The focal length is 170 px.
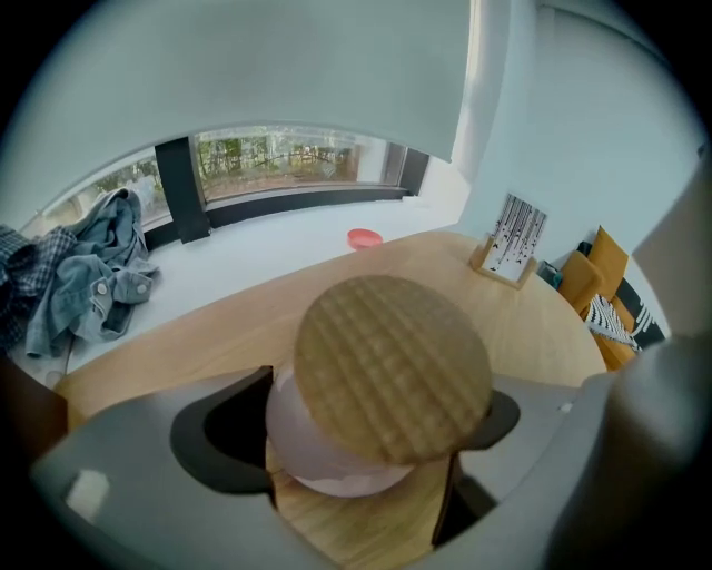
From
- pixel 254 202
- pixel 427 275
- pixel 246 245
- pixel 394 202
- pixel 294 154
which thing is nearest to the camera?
pixel 427 275

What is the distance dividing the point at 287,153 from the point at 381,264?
0.585m

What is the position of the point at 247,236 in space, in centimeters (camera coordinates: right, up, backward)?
(-26.2, 11.2, -35.5)

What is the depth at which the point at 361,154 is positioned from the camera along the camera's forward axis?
0.667 m

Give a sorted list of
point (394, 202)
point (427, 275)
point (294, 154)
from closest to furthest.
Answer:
point (427, 275) < point (294, 154) < point (394, 202)

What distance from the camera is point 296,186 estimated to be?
538 millimetres

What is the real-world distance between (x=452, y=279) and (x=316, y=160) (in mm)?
666

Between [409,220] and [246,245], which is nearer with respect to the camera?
[246,245]

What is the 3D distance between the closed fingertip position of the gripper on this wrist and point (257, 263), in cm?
28.6

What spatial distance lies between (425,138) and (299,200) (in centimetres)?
48.6

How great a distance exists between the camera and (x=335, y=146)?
1.884 feet

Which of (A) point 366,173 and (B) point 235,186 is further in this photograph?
(A) point 366,173

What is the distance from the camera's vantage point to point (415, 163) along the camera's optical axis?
0.707m

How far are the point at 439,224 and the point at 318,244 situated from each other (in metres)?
0.543

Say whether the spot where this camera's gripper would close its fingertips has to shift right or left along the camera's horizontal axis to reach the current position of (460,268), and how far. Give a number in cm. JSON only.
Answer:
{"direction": "right", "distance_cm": 16.5}

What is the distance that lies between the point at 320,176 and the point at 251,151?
28.5cm

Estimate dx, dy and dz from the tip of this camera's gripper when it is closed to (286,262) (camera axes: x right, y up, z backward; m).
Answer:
(-0.143, 0.094, -0.200)

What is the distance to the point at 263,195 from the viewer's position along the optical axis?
441mm

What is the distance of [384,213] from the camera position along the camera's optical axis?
60.4 cm

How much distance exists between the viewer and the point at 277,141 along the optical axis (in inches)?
17.28

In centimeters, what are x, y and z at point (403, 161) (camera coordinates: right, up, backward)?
(24.3, 62.8, -74.1)

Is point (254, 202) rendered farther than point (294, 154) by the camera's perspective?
No

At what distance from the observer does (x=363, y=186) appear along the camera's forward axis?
664 mm

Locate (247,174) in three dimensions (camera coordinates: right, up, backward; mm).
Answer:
(-366, 367, -448)

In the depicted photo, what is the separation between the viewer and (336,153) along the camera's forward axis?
0.597 m

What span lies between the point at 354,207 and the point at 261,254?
0.400 m
